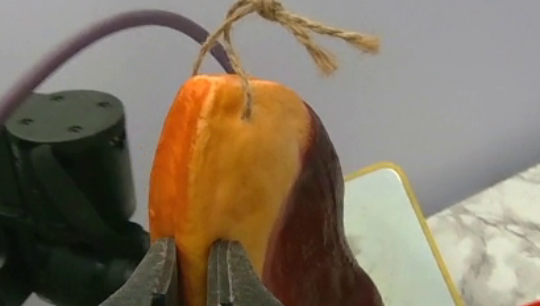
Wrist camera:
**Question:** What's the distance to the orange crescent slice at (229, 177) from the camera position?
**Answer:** 13.6 centimetres

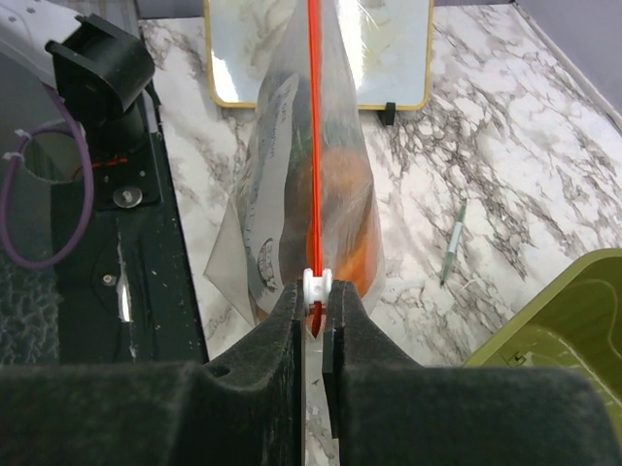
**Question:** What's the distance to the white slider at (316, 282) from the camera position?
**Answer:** 13.5 centimetres

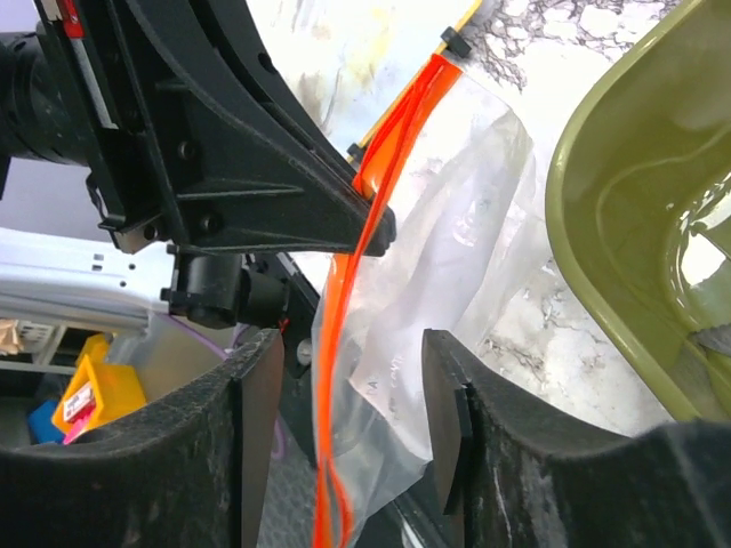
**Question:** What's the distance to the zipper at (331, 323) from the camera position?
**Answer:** 19.3 centimetres

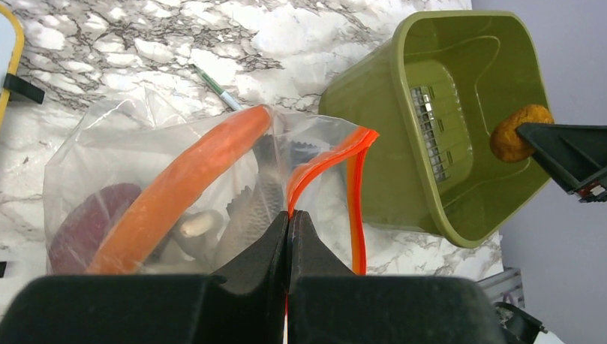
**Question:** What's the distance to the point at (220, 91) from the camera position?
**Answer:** 39.1 centimetres

